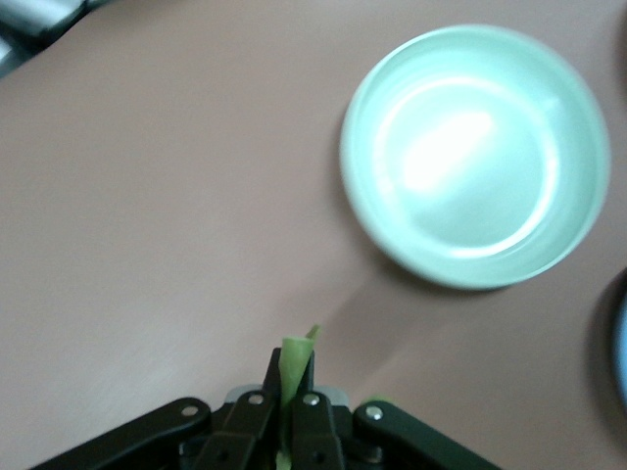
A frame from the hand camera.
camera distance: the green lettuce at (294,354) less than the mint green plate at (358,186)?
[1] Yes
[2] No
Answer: [1]
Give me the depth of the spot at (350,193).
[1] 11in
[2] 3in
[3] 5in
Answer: [1]
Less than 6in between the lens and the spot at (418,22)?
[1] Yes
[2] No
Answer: [2]
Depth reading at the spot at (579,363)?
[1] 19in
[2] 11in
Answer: [2]
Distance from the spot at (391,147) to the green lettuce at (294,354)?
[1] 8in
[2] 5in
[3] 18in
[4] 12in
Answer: [1]
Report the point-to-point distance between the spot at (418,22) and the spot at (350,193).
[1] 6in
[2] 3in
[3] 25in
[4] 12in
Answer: [1]
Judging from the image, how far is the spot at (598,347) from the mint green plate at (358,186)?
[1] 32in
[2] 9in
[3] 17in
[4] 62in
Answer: [2]
